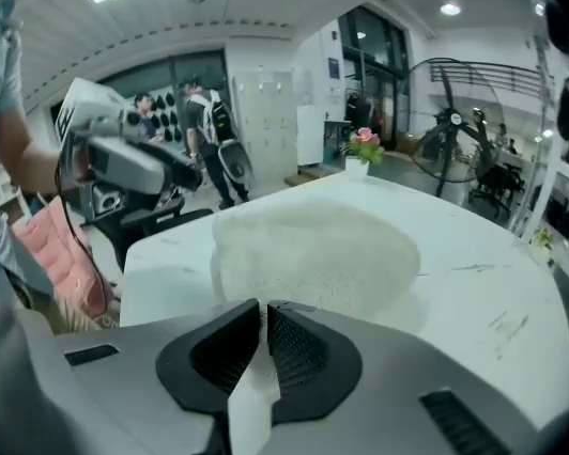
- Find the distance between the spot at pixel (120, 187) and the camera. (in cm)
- around 10.0 centimetres
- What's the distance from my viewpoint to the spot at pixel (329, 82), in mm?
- around 2566 millimetres
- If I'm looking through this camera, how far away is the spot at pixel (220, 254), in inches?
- around 8.4 inches
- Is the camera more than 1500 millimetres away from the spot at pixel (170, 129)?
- yes
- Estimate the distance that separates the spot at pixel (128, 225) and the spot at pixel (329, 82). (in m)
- around 3.919 metres
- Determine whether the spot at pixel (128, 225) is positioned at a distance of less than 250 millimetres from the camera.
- no
